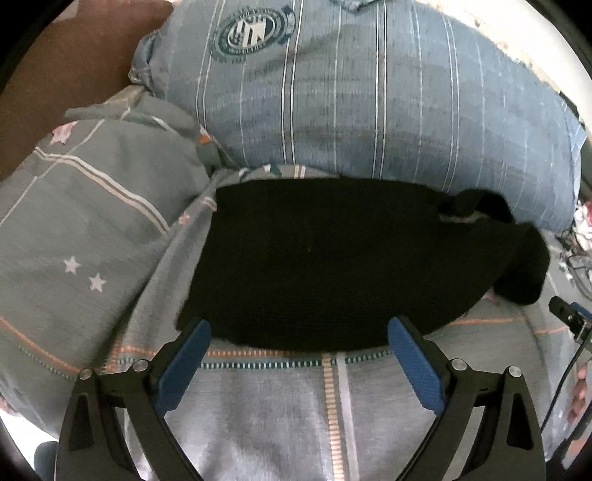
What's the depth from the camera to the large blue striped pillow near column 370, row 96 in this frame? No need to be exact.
31 cm.
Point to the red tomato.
Not visible.
